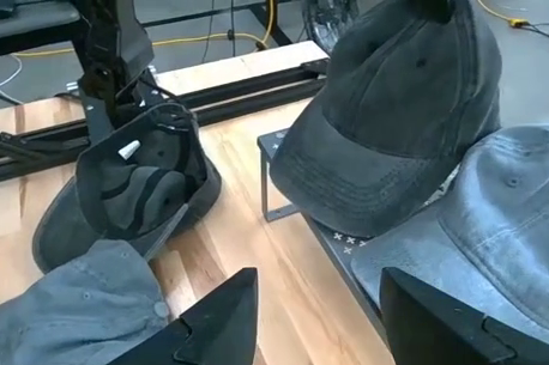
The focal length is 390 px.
**Question:** Is the hat near [382, 133] higher or lower than the gripper's aim point in the wrist camera, and by what distance? (Unit: cm)
**Answer:** 0.4 centimeters up

**Question:** Is the denim cap near [92, 309] higher or lower than the gripper's aim point in the wrist camera, and by what distance? (Unit: cm)
**Answer:** 16.6 centimeters down

**Question:** Tell me whether the hat near [382, 133] sits left of the fingers. Return a boolean.
**Answer:** false

**Question:** Give me the side offset to the denim cap near [92, 309], measured from the fingertips. (Unit: cm)
**Answer:** 20.5 centimeters to the left

**Question:** How far forward of the tool tip is the denim cap near [92, 309], along the tool axis? (Unit: cm)
**Answer:** 23.0 centimeters

